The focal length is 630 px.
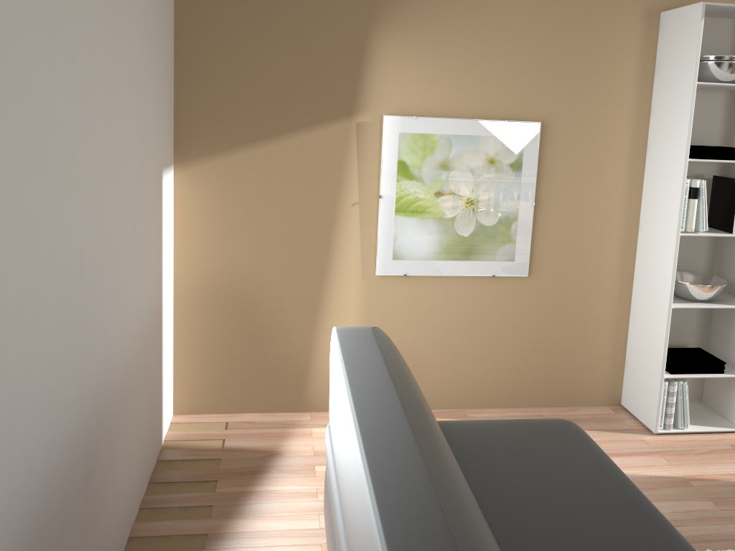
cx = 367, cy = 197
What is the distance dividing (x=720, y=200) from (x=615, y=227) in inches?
20.7

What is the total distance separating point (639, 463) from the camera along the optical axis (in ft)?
9.69

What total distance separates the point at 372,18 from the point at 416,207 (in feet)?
3.16

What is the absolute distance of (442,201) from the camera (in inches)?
127

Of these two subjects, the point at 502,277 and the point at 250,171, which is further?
the point at 502,277

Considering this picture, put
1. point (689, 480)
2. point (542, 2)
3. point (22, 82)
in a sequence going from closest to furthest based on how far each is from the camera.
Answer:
point (22, 82) < point (689, 480) < point (542, 2)

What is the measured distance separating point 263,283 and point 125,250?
1103 mm

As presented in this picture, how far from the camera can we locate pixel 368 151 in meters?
3.17

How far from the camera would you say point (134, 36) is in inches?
86.9

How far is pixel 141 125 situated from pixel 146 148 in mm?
124

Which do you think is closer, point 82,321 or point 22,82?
point 22,82

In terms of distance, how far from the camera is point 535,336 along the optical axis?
3425mm

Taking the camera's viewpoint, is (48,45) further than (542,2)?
No

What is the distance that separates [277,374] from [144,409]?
2.80 feet

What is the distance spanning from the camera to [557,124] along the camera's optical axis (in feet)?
10.7

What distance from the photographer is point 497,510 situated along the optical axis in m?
1.78

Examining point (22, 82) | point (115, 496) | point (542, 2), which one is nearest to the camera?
point (22, 82)

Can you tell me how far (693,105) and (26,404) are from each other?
9.69 ft

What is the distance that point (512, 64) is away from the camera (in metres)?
3.20

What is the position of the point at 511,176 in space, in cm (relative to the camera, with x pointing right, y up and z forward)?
(74, 11, 325)

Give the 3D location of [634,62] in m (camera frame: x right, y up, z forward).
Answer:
(1.39, 0.70, 3.28)

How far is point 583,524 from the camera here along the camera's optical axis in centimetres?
173

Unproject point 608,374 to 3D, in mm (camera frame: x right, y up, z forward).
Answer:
(1339, -987, 3513)
